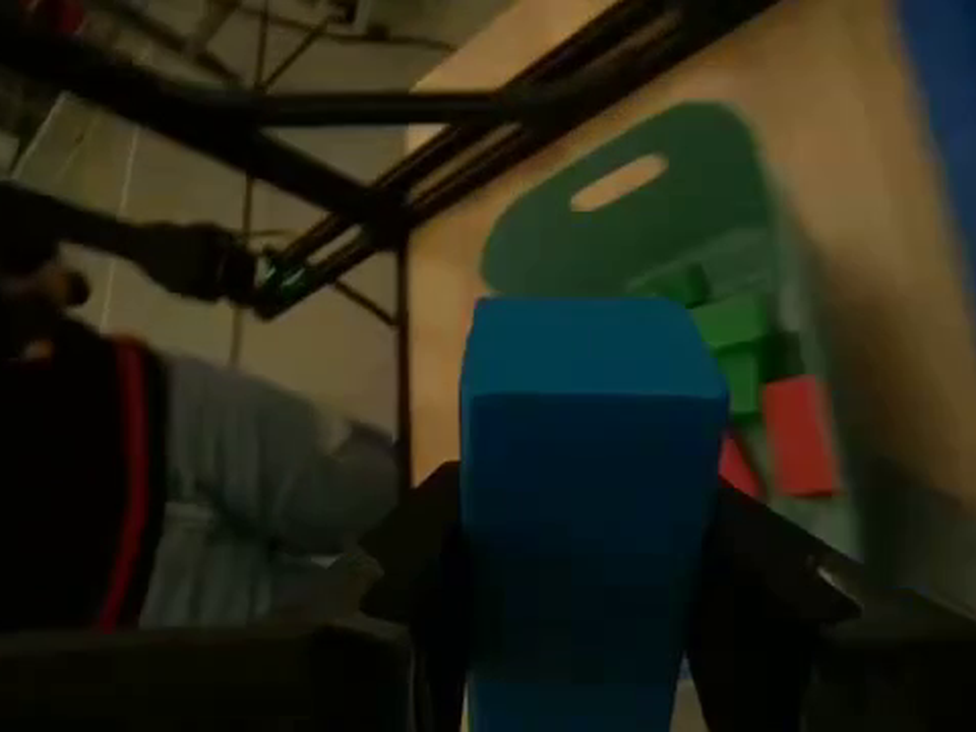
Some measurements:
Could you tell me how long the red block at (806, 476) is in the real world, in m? It measures roughly 0.06 m.
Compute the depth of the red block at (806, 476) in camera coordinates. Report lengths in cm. That's 33 cm.
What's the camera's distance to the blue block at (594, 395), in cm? Roughly 7 cm.
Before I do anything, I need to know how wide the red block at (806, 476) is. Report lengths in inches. Probably around 1 in.
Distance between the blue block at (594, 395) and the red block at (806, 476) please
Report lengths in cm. 30 cm or so.
